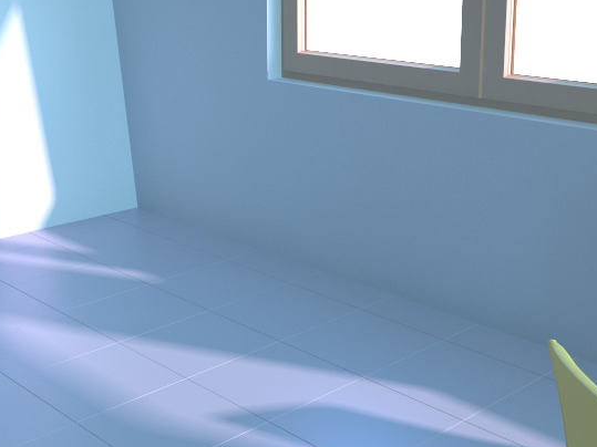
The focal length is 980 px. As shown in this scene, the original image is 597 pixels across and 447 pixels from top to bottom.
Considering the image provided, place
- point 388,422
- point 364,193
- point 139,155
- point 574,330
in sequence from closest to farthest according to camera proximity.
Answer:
point 388,422
point 574,330
point 364,193
point 139,155

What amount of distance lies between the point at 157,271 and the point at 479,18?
1549 mm

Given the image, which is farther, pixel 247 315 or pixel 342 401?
pixel 247 315

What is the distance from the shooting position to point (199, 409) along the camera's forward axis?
277cm

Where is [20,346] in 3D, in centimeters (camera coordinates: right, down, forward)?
(-90, 40, 314)

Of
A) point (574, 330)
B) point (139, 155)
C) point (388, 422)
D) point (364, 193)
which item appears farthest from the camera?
point (139, 155)

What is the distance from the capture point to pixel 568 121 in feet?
9.93

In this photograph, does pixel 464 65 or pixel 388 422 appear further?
pixel 464 65

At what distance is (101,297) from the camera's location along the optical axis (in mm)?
3555

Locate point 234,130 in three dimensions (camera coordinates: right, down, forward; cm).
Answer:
(-27, -39, 403)

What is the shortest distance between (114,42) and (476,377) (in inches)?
94.5

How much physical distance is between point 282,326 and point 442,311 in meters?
0.56

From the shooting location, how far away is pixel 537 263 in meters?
3.15

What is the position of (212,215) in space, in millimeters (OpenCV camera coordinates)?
(-376, -36, 4256)

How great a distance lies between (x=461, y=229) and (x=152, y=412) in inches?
47.9

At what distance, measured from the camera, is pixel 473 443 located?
2.63m

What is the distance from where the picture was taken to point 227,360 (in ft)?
10.1

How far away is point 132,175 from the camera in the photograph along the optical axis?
4612mm

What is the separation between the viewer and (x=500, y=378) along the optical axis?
9.77 ft

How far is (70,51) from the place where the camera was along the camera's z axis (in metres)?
4.31

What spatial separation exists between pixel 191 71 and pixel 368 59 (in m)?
0.94

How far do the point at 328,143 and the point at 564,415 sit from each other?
2.20 metres

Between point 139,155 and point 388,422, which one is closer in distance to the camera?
point 388,422
